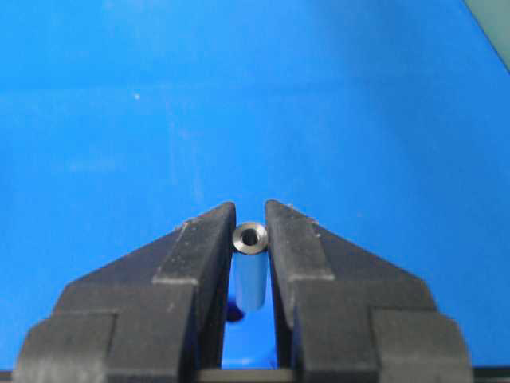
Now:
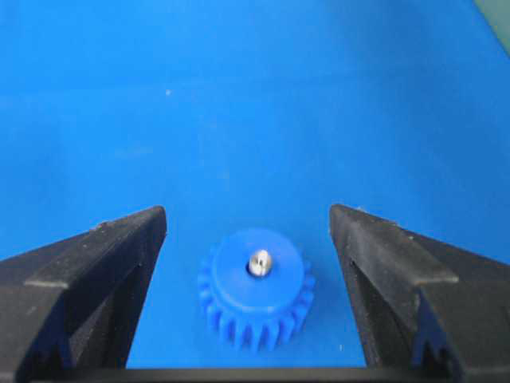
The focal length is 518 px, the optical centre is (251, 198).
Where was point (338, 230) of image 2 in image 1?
moved
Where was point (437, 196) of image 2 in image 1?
[432, 217]
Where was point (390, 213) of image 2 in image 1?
[380, 235]
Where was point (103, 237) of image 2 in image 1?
on the gripper
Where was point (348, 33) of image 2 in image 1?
[335, 36]
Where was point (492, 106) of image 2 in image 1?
[488, 118]
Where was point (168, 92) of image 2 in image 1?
[136, 96]
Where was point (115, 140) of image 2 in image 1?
[74, 149]
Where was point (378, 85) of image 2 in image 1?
[367, 93]
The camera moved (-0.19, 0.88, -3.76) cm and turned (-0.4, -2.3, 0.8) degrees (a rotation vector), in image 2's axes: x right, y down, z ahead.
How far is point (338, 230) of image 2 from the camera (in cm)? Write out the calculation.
Match in image 1: it moved, so can't triangulate
Estimated depth ≈ 14.7 cm
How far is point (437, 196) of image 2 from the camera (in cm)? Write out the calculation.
Match in image 1: (432, 217)
Lens distortion: small
Corrected for the turn = (432, 217) rotated by (0.4, 2.3, -0.8) degrees = (456, 211)
Disparity in x = 456 - 437 = 19 px
Pixels from centre = 456 - 251 = 205 px
Depth = (focal length × move right - pixels from centre × move ahead) / disparity = (518 × (-0.19) - 205 × (-3.76)) / 19 = (-98.42 - (-770.8)) / 19 = 672.38 / 19 = 35.4 cm
